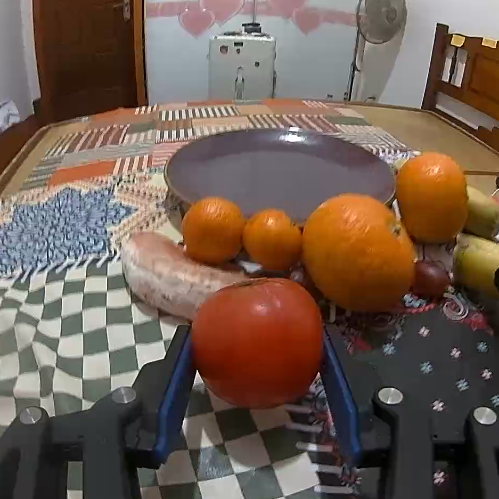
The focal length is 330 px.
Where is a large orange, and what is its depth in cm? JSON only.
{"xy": [357, 253], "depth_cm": 14.2}
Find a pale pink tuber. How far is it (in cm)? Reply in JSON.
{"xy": [173, 273], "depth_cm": 15.9}
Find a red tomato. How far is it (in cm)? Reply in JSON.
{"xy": [256, 343], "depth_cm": 9.4}
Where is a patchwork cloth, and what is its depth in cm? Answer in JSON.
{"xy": [8, 311], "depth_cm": 14.6}
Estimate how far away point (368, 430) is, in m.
0.07
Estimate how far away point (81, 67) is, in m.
2.01
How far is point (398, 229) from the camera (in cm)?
15.5
